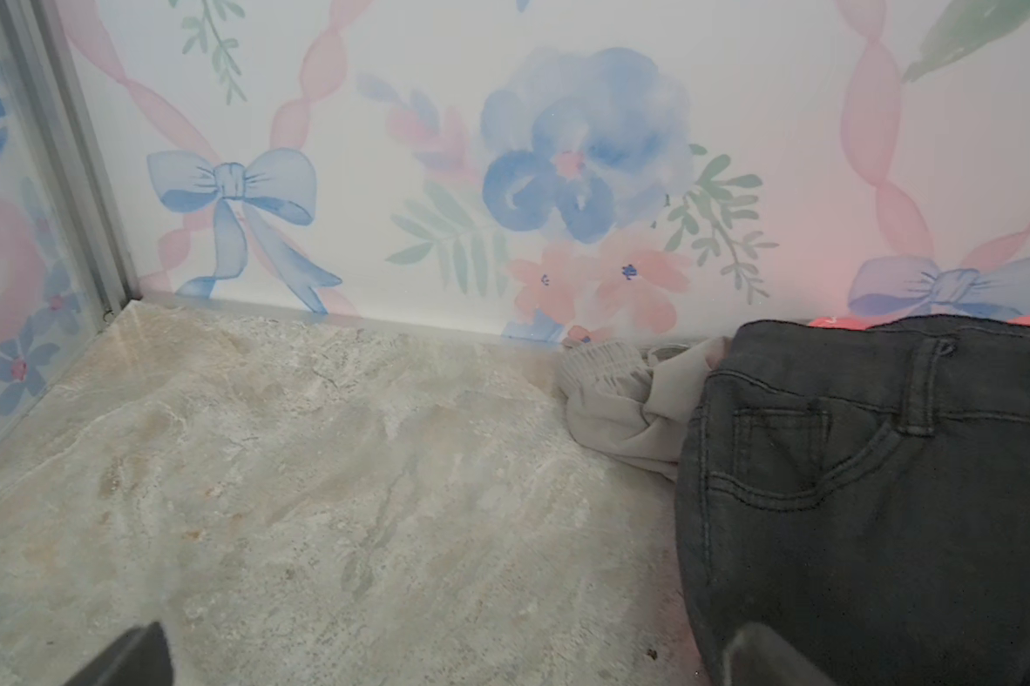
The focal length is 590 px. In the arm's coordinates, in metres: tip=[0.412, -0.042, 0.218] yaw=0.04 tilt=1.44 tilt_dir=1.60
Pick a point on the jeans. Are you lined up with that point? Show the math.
Jeans: at (982, 510)
Going straight down, the gripper lands: below the picture
Gap right in the picture ≈ 0.213 m
Gap up in the picture ≈ 0.096 m
Picture right, in the arm's axes = (cos(yaw), sin(yaw)) = (cos(0.04), sin(0.04)) = (0.999, 0.040)
Picture up, in the arm's axes = (-sin(yaw), cos(yaw)) = (-0.040, 0.999)
Move = gap right * picture right + gap up * picture up = 0.213 * (0.999, 0.040) + 0.096 * (-0.040, 0.999) = (0.209, 0.104) m
Goal = tip + move = (0.412, -0.042) + (0.209, 0.104) = (0.621, 0.062) m
Length of the move = sqrt(0.209^2 + 0.104^2) = 0.233 m
Lined up (within 0.02 m)? 0.233 >= 0.02, so no
